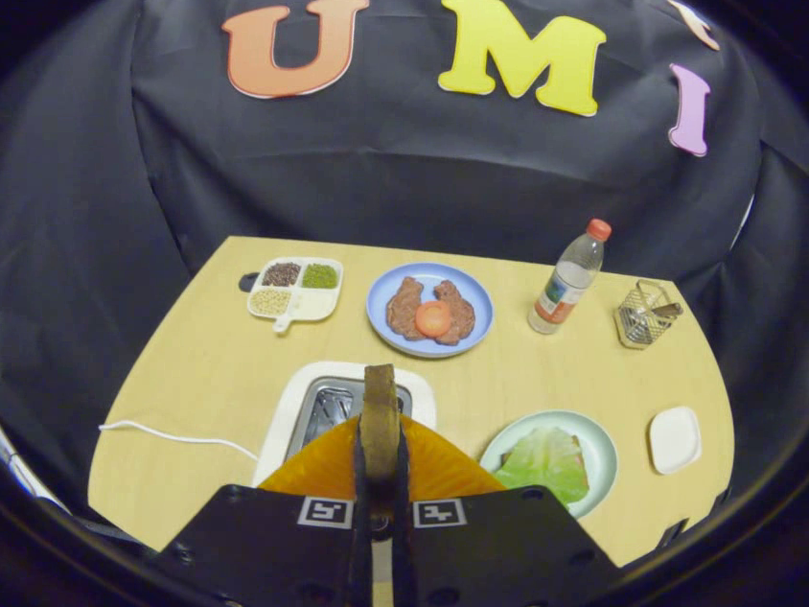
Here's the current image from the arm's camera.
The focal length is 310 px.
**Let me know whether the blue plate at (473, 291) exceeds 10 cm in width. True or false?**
True.

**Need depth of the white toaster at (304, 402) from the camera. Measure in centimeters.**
About 21.4 cm.

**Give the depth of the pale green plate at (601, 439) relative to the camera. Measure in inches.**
About 11.4 in.

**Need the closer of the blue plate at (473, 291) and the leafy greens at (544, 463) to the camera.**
The leafy greens.

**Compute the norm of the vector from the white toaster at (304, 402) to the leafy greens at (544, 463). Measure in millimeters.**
About 295 mm.

